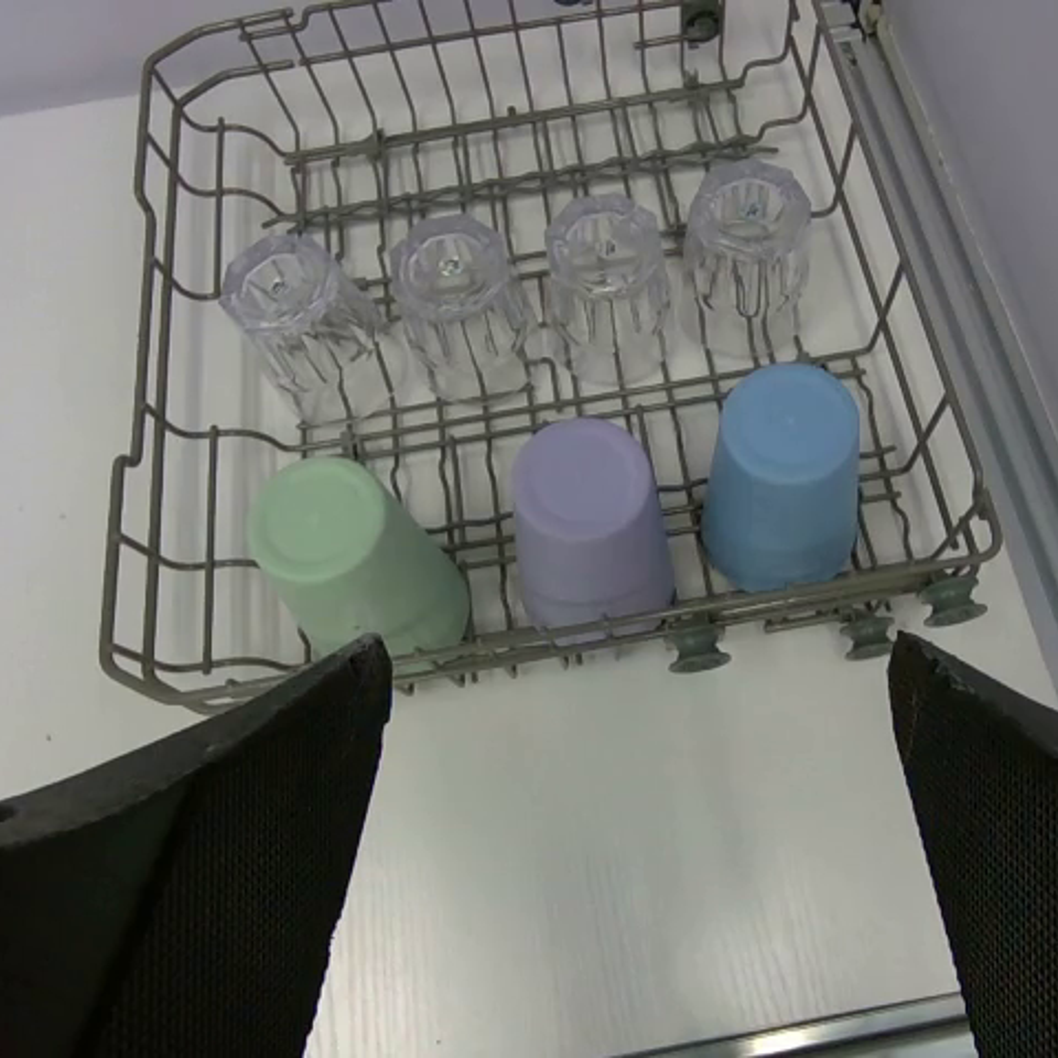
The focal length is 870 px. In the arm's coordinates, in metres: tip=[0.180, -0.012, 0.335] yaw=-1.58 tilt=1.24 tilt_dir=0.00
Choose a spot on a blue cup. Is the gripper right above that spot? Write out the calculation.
Blue cup: pixel (783, 490)
Where the gripper would land: (672, 799)
Error right in the picture ≈ 0.053 m
Error up in the picture ≈ 0.116 m
Picture right, in the arm's axes = (cos(yaw), sin(yaw)) = (cos(-1.58), sin(-1.58)) = (-0.009, -1.000)
Picture up, in the arm's axes = (-sin(yaw), cos(yaw)) = (1.000, -0.009)
Move = error right × picture right + error up × picture up = 0.053 × (-0.009, -1.000) + 0.116 × (1.000, -0.009) = (0.116, -0.054) m
Goal = tip + move = (0.180, -0.012) + (0.116, -0.054) = (0.296, -0.066) m
Length of the move = √(0.116² + (-0.054)²) = 0.128 m
Lined up (within 0.02 m)? 0.128 ≥ 0.02, so no
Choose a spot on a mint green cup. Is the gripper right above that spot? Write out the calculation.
Mint green cup: pixel (336, 545)
Where the gripper would land: (672, 799)
Error right in the picture ≈ -0.135 m
Error up in the picture ≈ 0.093 m
Picture right, in the arm's axes = (cos(yaw), sin(yaw)) = (cos(-1.58), sin(-1.58)) = (-0.009, -1.000)
Picture up, in the arm's axes = (-sin(yaw), cos(yaw)) = (1.000, -0.009)
Move = error right × picture right + error up × picture up = -0.135 × (-0.009, -1.000) + 0.093 × (1.000, -0.009) = (0.094, 0.134) m
Goal = tip + move = (0.180, -0.012) + (0.094, 0.134) = (0.274, 0.122) m
Length of the move = √(0.094² + 0.134²) = 0.164 m
Lined up (within 0.02 m)? 0.164 ≥ 0.02, so no
